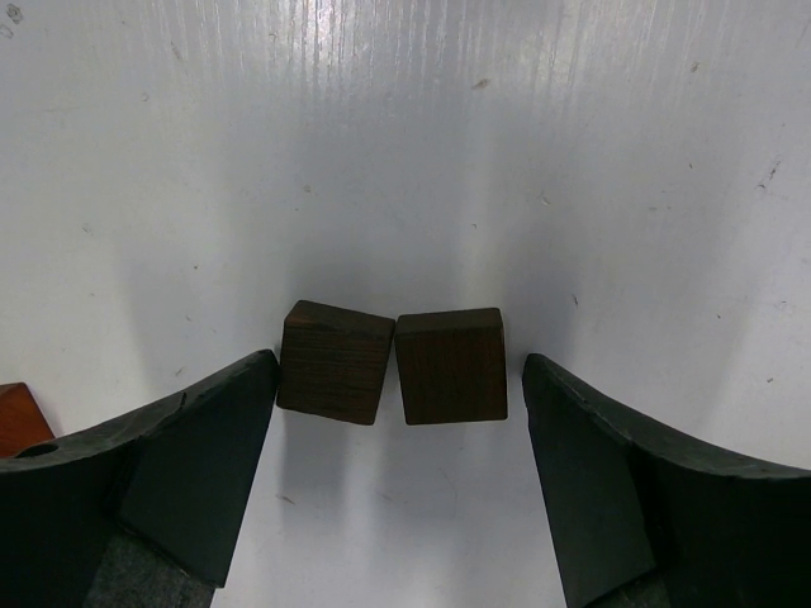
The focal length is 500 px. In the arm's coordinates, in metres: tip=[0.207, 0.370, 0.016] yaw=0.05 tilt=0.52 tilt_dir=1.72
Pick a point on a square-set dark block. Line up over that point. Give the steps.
Square-set dark block: pixel (451, 364)
Spot straight below the gripper: (398, 363)
Gap right in the image ≈ 0.016 m
Gap up in the image ≈ 0.005 m
Image right, in the arm's axes = (cos(yaw), sin(yaw)) = (cos(0.05), sin(0.05)) = (0.999, 0.050)
Image up, in the arm's axes = (-sin(yaw), cos(yaw)) = (-0.050, 0.999)
Move = gap right × image right + gap up × image up = 0.016 × (0.999, 0.050) + 0.005 × (-0.050, 0.999) = (0.016, 0.006) m
Goal = tip + move = (0.207, 0.370) + (0.016, 0.006) = (0.223, 0.376) m
Length of the move = √(0.016² + 0.006²) = 0.017 m
Lined up before moving (within 0.02 m)? 0.017 < 0.02, so yes
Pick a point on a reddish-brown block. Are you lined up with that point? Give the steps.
Reddish-brown block: pixel (23, 427)
Spot straight below the gripper: (398, 363)
Gap right in the image ≈ -0.125 m
Gap up in the image ≈ -0.027 m
Image right, in the arm's axes = (cos(yaw), sin(yaw)) = (cos(0.05), sin(0.05)) = (0.999, 0.050)
Image up, in the arm's axes = (-sin(yaw), cos(yaw)) = (-0.050, 0.999)
Move = gap right × image right + gap up × image up = -0.125 × (0.999, 0.050) + (-0.027) × (-0.050, 0.999) = (-0.124, -0.033) m
Goal = tip + move = (0.207, 0.370) + (-0.124, -0.033) = (0.083, 0.337) m
Length of the move = √((-0.124)² + (-0.033)²) = 0.128 m
Lined up (within 0.02 m)? 0.128 ≥ 0.02, so no
